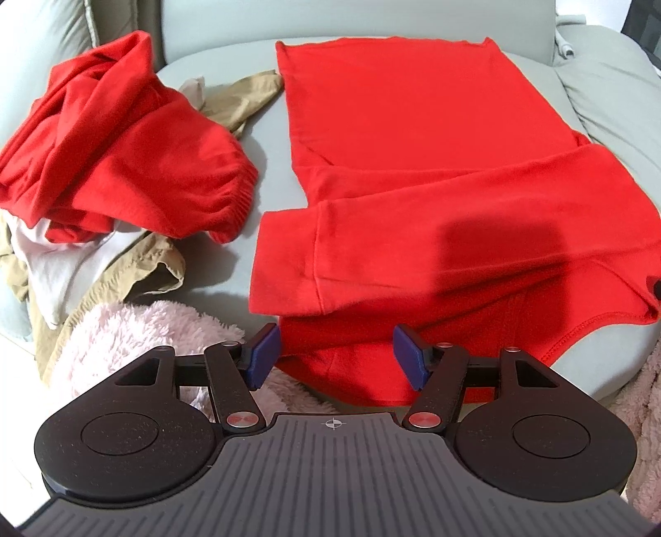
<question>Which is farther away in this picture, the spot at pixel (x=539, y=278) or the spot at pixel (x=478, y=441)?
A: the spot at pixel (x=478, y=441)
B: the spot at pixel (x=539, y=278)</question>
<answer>B</answer>
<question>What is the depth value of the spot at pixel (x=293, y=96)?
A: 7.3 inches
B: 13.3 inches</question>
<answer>B</answer>
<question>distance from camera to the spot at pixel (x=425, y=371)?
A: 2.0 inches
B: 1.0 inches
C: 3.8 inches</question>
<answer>C</answer>
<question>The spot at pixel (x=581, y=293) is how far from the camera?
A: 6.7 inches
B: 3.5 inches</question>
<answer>A</answer>
